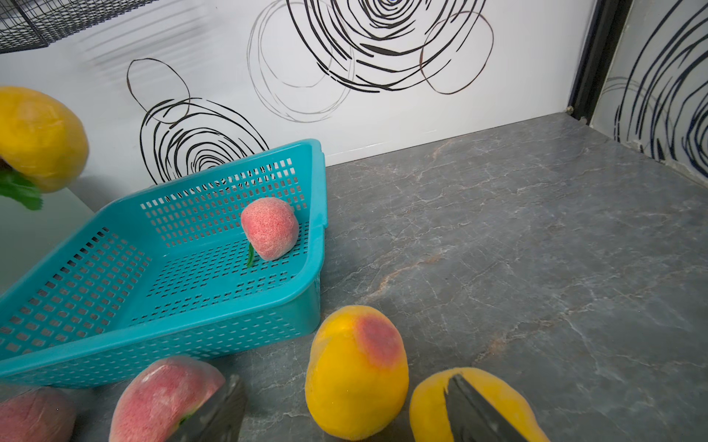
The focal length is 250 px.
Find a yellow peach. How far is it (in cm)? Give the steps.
Position in the image: (357, 369)
Opposite edges: (308, 365), (408, 381)
Span in the image = √((408 - 308)² + (381 - 365)²) = 101 px
Actual span ≈ 6.6 cm
Depth = focal length · actual span / span in the image = 250 · 6.6 / 101 = 16.3 cm
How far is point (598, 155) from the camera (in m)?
0.335
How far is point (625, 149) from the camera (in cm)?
33.0
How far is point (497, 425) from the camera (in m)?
0.066
